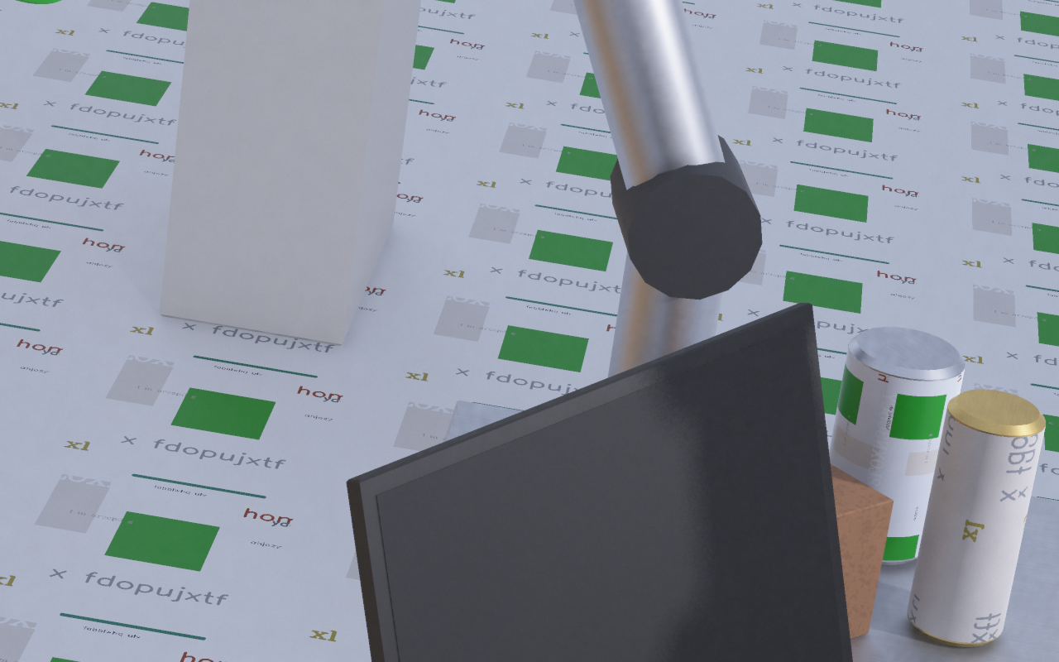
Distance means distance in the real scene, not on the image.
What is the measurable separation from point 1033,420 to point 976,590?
3.90 inches

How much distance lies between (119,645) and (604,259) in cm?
130.4

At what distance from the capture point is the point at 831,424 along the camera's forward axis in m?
4.26

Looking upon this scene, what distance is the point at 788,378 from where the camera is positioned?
1747mm

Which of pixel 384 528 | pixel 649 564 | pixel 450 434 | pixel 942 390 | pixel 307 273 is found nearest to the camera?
pixel 384 528

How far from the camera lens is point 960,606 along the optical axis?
188.3 centimetres

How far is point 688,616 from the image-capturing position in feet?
5.54

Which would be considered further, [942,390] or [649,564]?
[942,390]

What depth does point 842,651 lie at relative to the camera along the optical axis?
1791 mm

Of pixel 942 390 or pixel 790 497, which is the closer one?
pixel 790 497

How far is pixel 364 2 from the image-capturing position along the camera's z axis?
410.3 cm

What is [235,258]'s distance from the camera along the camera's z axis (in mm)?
4247

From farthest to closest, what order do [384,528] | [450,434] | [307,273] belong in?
[307,273]
[450,434]
[384,528]

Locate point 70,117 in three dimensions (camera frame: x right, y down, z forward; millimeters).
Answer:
(-642, -299, 4878)

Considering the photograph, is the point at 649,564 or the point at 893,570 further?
the point at 893,570

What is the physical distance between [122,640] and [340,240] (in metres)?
0.83

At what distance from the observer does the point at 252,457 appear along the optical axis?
3.96 m

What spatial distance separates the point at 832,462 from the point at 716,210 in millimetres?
161

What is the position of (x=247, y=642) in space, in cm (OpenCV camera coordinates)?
(-28.8, 31.9, 356.7)

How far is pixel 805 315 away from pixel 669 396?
4.63 inches

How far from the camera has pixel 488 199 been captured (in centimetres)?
480.0

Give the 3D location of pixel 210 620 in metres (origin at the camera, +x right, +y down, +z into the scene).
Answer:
(-0.329, 0.298, 3.600)

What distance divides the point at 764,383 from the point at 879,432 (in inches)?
8.87
